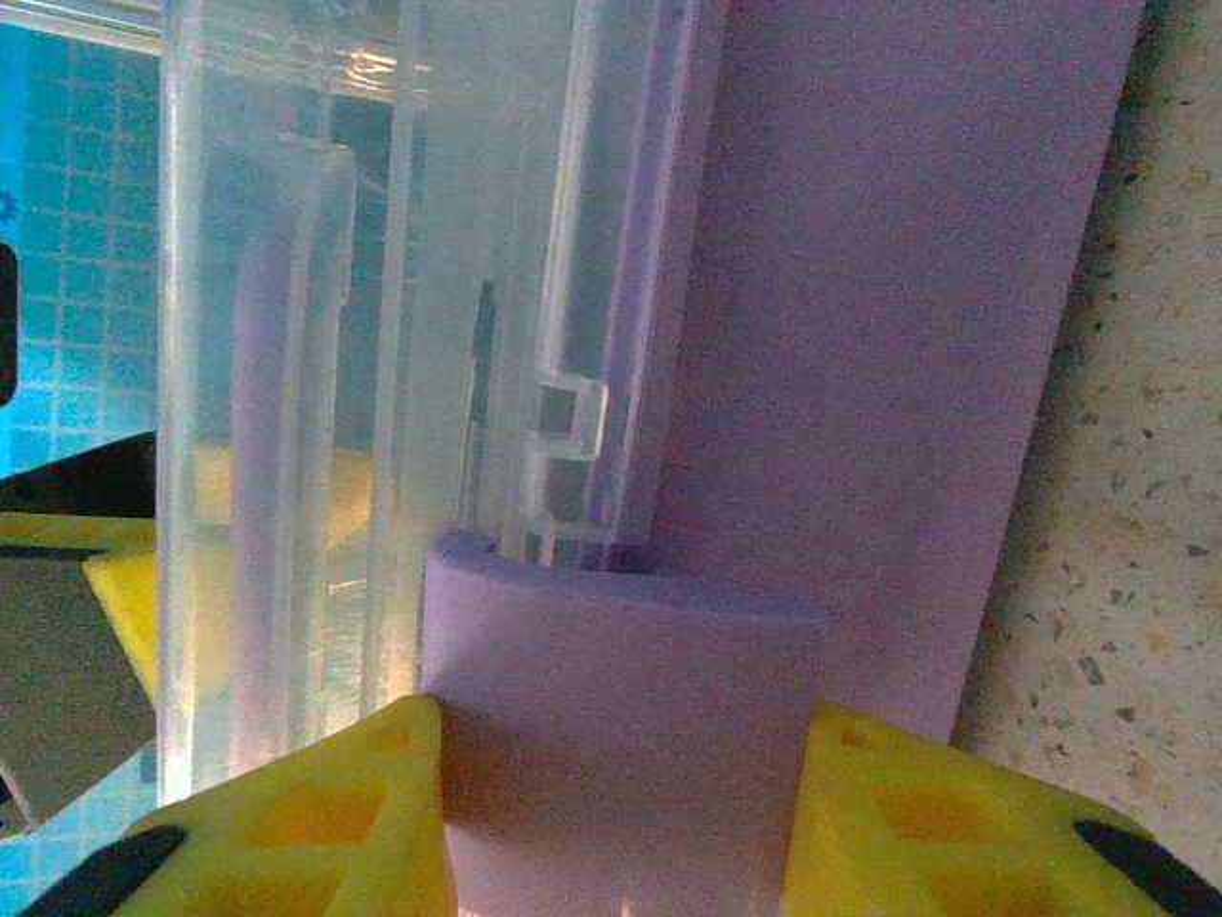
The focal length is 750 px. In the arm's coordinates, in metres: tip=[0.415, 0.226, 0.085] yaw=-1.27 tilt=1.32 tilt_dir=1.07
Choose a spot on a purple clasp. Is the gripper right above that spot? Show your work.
Purple clasp: at (621, 726)
Spot straight below the gripper: (1077, 729)
Offset right in the picture ≈ 0.013 m (as if seen from straight overhead; perspective puts the point's pixel left of the landing spot)
Offset up in the picture ≈ 0.002 m
Picture right, in the arm's axes = (cos(yaw), sin(yaw)) = (cos(-1.27), sin(-1.27)) = (0.296, -0.955)
Picture up, in the arm's axes = (-sin(yaw), cos(yaw)) = (0.955, 0.296)
Move = offset right × picture right + offset up × picture up = 0.013 × (0.296, -0.955) + 0.002 × (0.955, 0.296) = (0.006, -0.012) m
New position = tip + move = (0.415, 0.226) + (0.006, -0.012) = (0.421, 0.214) m
Distance to move = √(0.006² + (-0.012)²) = 0.013 m
Lined up (within 0.02 m)? 0.013 < 0.02, so yes
